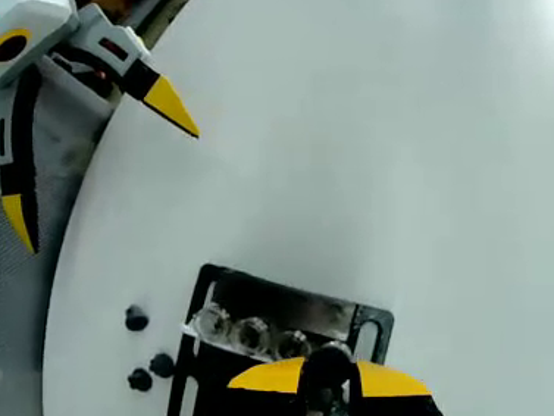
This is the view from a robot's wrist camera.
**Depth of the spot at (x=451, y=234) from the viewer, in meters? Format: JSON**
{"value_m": 0.197}

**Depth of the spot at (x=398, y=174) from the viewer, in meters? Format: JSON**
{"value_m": 0.219}

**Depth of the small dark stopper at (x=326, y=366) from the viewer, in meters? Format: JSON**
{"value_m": 0.114}

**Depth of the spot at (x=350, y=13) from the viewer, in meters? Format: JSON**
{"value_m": 0.286}

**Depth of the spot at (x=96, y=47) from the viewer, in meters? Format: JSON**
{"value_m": 0.167}

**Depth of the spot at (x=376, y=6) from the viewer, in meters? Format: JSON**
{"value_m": 0.286}

